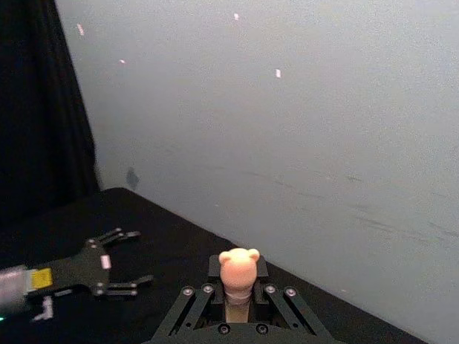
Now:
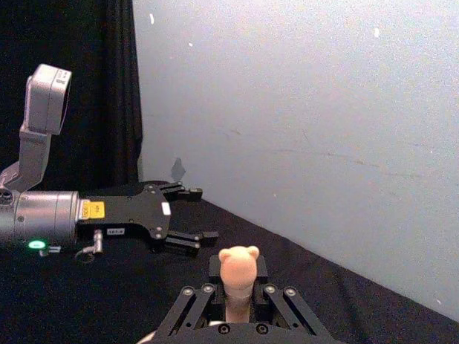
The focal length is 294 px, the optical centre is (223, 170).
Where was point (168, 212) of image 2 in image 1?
[107, 265]
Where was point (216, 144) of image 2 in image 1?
[161, 157]
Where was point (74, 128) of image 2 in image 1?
[23, 148]
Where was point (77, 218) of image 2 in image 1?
[26, 291]
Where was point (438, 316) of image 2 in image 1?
[340, 303]
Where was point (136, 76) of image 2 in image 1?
[76, 87]
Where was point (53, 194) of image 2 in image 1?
[0, 274]
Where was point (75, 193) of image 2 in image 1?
[21, 267]
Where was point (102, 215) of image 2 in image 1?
[49, 283]
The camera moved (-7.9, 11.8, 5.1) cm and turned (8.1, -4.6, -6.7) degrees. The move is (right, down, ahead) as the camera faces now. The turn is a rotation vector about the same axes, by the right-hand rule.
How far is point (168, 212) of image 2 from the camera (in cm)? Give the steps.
Same point in image 1: (107, 265)
Lens distortion: small
Corrected for the turn = (107, 265) rotated by (-8.1, 4.6, 6.7) degrees = (115, 296)
Disparity in y = 296 − 212 = 84 px
Pixels from centre = 296 − 170 = 126 px
Depth = (focal length × move down − pixels from centre × move ahead) / disparity = (294 × 11.8 − 126 × 5.1) / 84 = (3469.2 − 642.6) / 84 = 2826.6 / 84 = 33.6 cm
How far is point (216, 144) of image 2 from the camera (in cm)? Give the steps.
Same point in image 1: (161, 157)
Lens distortion: small
Corrected for the turn = (161, 157) rotated by (-8.1, 4.6, 6.7) degrees = (185, 193)
Disparity in y = 193 − 144 = 49 px
Pixels from centre = 193 − 170 = 23 px
Depth = (focal length × move down − pixels from centre × move ahead) / disparity = (294 × 11.8 − 23 × 5.1) / 49 = (3469.2 − 117.3) / 49 = 3351.9 / 49 = 68.4 cm
